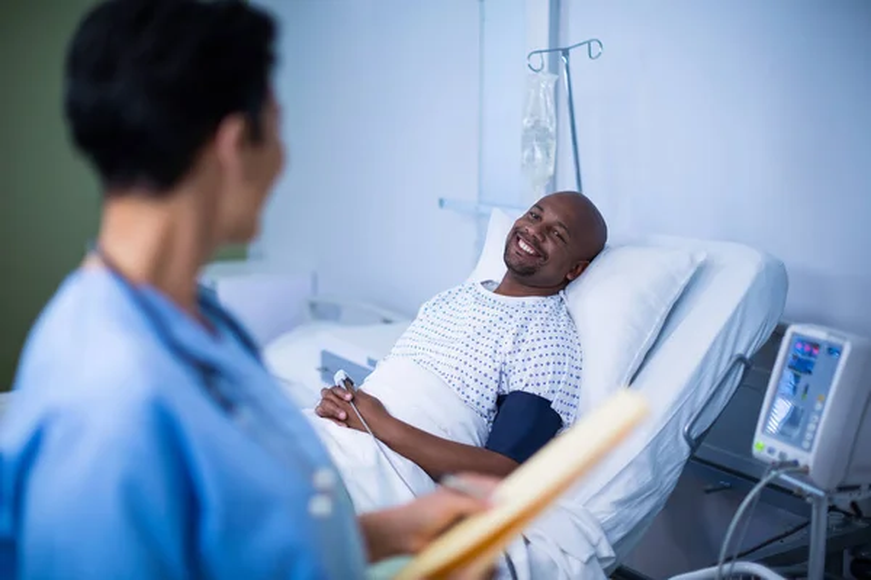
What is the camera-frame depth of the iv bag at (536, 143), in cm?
232.0
